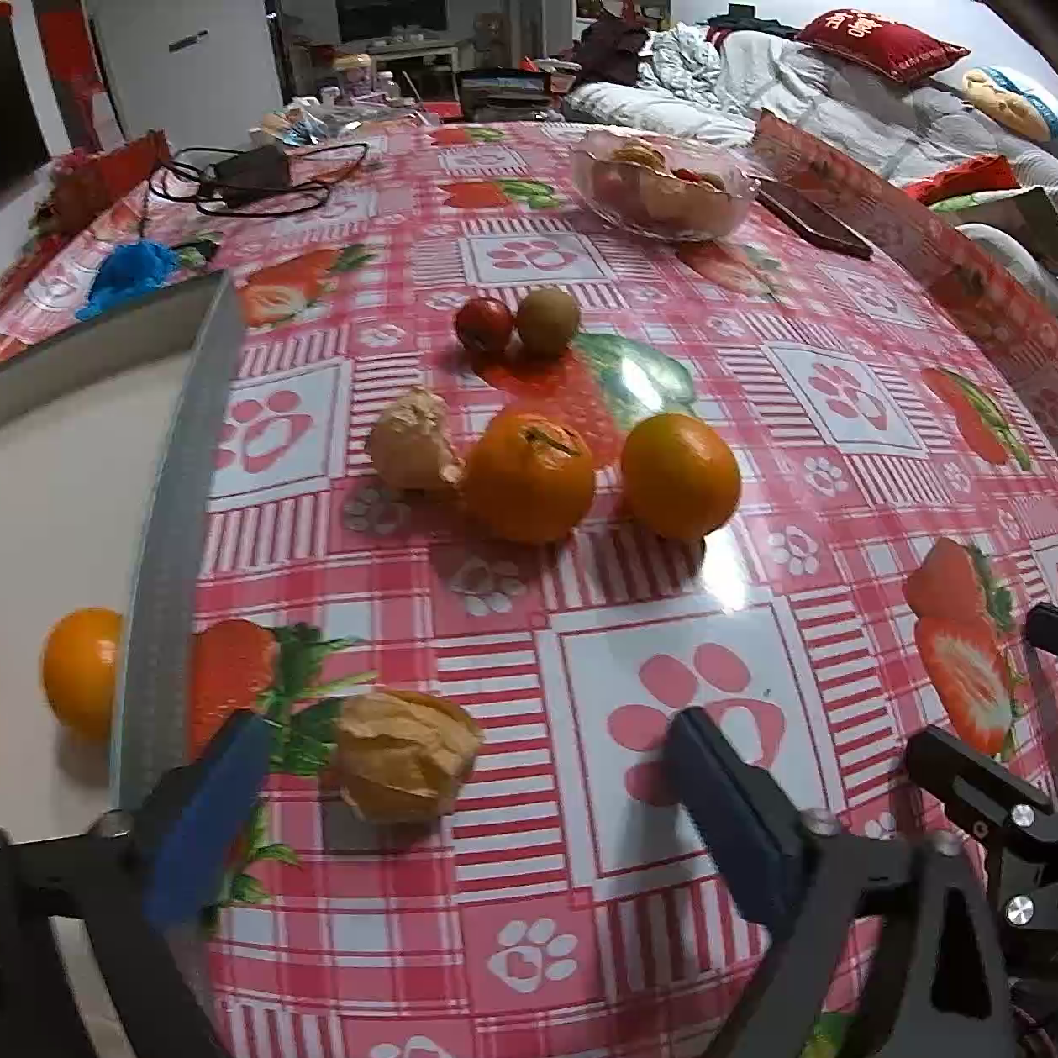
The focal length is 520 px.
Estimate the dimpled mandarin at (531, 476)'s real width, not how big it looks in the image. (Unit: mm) Somewhere near 34 millimetres.
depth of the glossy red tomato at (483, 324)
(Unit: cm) The glossy red tomato at (483, 324) sits about 17.5 centimetres away.
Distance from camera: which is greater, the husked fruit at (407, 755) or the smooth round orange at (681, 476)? My answer is the smooth round orange.
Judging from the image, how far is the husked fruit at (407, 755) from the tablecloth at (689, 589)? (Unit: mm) ~89 millimetres
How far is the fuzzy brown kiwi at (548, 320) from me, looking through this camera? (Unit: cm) It's 17.2 centimetres away.
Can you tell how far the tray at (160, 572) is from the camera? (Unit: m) Roughly 0.116 metres from the viewpoint.
